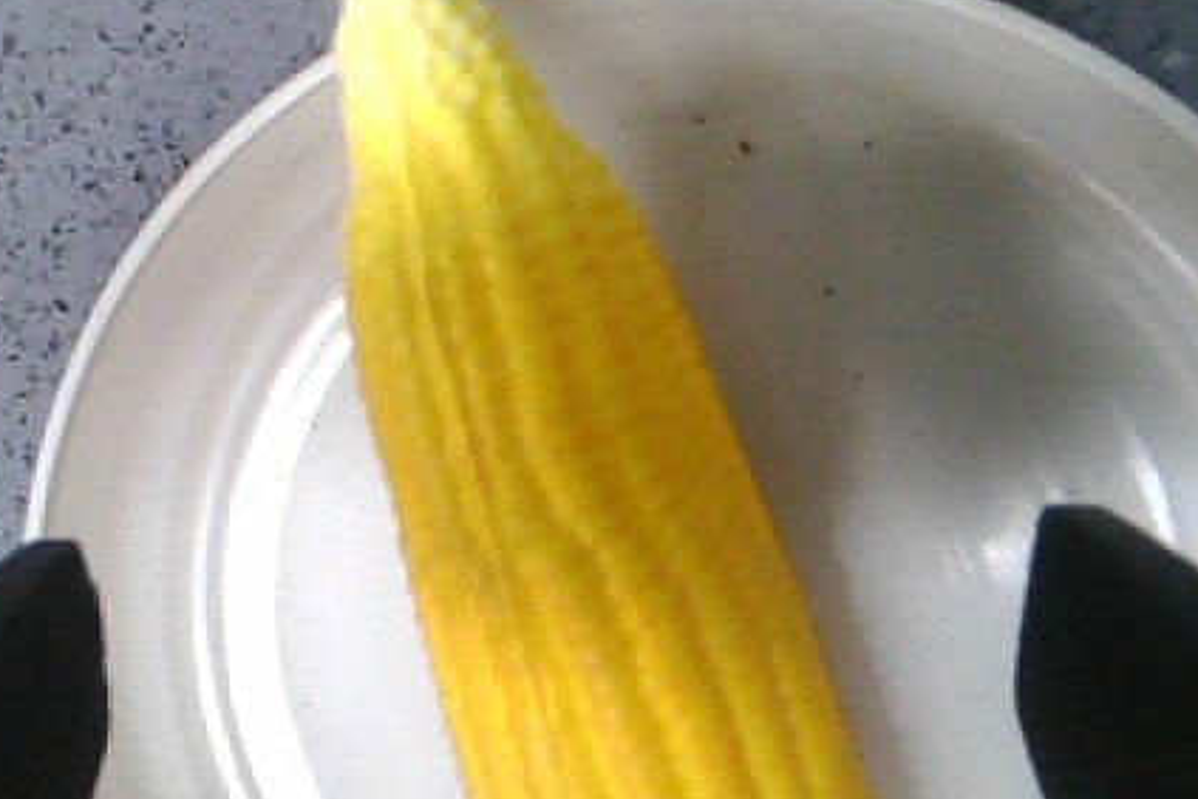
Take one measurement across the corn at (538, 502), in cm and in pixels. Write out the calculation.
Real size: about 4.2 cm
Edges: (404, 544), (738, 442)
Apparent size = sqrt((738 - 404)^2 + (544 - 442)^2) = 349 px
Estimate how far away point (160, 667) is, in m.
0.217
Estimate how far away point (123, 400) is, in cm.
20.9
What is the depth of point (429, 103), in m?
0.171
